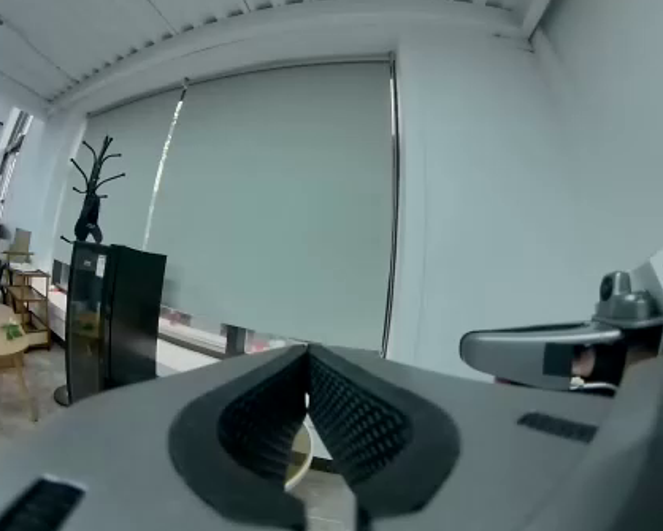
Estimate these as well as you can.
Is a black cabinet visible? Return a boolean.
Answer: True
